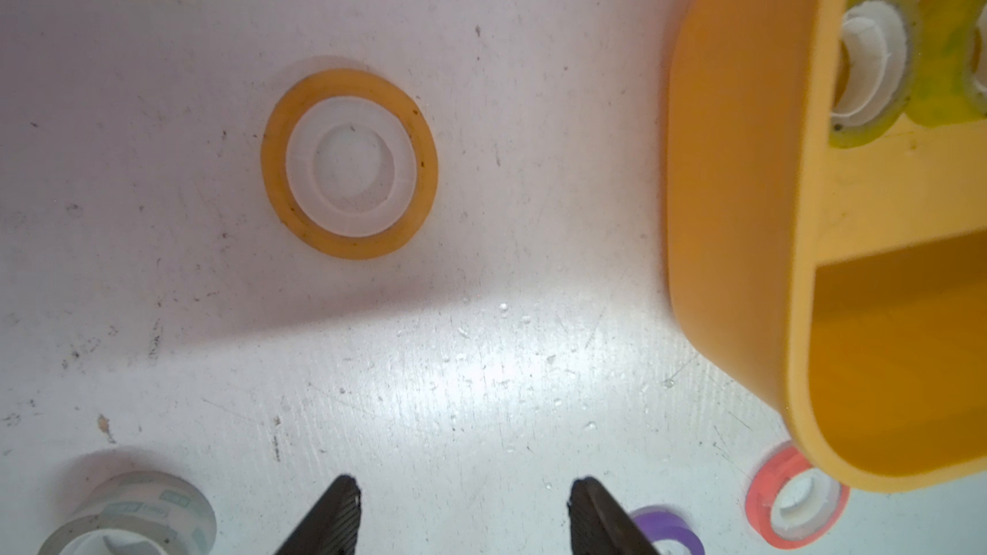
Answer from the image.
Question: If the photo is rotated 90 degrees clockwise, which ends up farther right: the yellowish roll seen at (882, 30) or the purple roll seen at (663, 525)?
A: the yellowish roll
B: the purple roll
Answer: A

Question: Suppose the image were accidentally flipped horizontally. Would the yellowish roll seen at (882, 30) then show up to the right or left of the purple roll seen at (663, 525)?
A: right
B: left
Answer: B

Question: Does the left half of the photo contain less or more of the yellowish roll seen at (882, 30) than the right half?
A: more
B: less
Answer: B

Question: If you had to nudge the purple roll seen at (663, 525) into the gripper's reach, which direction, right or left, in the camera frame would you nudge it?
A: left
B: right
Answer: A

